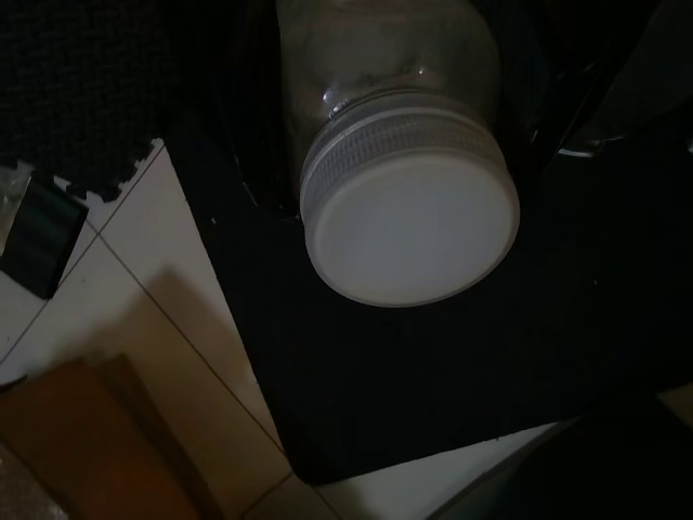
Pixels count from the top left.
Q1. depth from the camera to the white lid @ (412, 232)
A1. 7 centimetres or so.

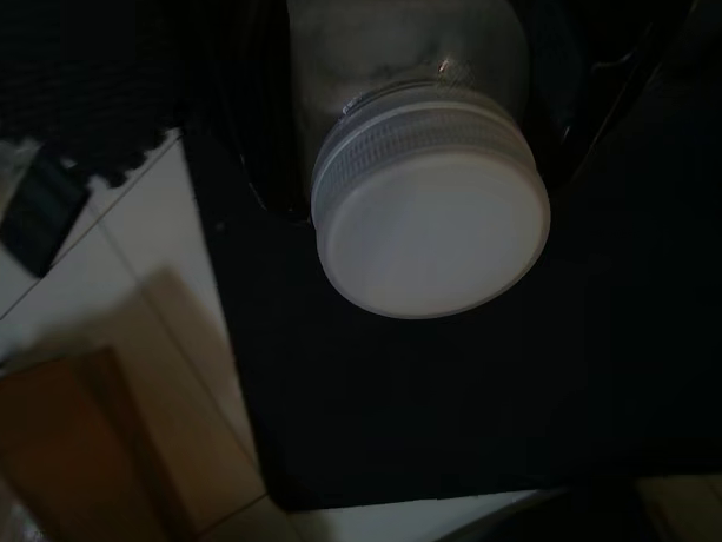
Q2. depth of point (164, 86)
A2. 76 centimetres or so.

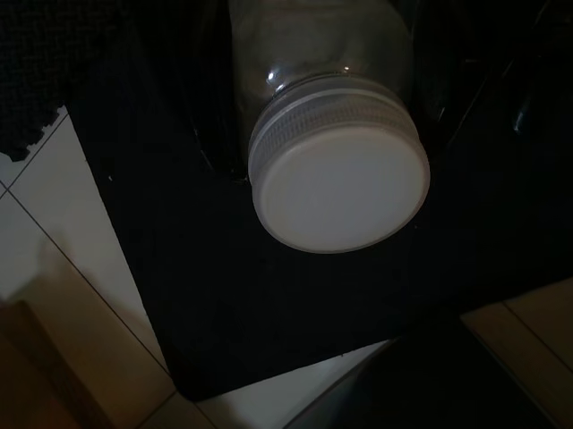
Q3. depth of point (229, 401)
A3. 73 centimetres or so.

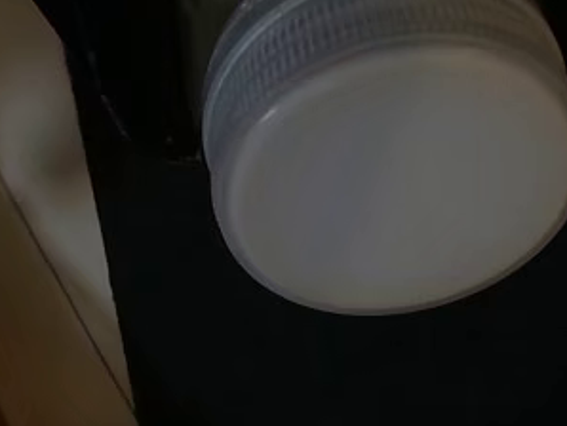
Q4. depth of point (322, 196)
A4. 7 centimetres or so.

